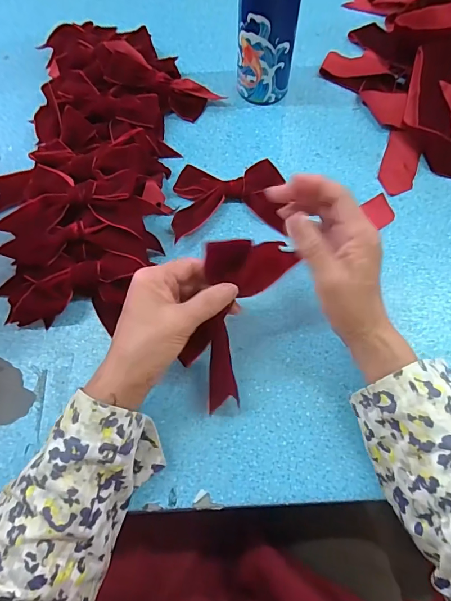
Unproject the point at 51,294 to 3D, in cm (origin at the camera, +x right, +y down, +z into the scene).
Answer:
(-16.1, -0.6, 35.8)

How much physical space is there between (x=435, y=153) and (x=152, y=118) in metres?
0.32

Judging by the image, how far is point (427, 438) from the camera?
278 mm

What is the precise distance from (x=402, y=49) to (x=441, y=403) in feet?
1.48

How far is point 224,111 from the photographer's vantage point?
477 mm

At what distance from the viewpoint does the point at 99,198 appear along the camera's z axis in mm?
382

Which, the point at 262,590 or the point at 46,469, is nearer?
the point at 46,469

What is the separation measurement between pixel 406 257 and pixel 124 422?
31.5 cm

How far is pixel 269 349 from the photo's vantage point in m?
0.36

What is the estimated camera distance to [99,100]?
44.8 centimetres

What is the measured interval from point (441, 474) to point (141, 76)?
1.608 ft

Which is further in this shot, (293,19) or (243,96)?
(243,96)

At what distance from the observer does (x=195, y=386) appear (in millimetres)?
354

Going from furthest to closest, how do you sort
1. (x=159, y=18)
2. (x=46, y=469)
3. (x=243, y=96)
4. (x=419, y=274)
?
1. (x=159, y=18)
2. (x=243, y=96)
3. (x=419, y=274)
4. (x=46, y=469)

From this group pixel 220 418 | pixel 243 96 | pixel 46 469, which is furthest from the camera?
pixel 243 96

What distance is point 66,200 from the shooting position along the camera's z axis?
387 millimetres

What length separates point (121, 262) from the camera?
0.37m

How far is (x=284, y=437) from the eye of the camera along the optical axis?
33.7cm

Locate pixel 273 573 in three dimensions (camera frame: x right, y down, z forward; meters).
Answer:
(0.052, 0.296, 0.419)

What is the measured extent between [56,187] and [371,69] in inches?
15.96

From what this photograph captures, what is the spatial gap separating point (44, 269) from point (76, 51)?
304 millimetres

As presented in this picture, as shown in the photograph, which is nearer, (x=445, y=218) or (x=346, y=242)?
(x=346, y=242)

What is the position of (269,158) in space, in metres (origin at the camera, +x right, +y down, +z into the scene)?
(0.050, -0.164, 0.446)
